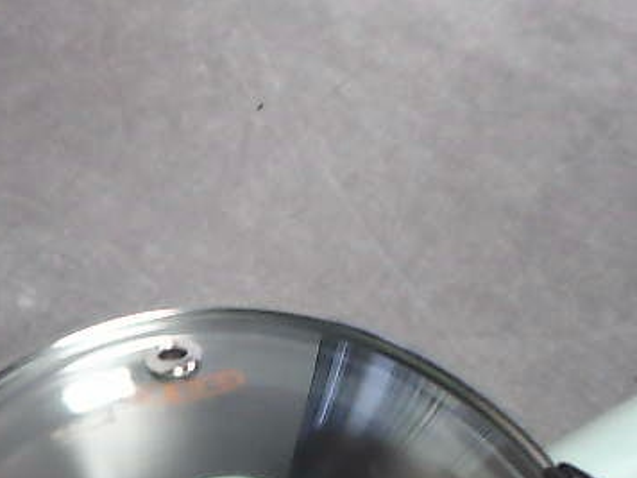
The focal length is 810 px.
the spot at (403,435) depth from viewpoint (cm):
18
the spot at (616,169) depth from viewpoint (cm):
48
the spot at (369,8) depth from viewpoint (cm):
56
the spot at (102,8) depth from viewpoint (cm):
53
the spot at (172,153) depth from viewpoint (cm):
45
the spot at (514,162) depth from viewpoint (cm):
47
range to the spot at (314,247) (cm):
41
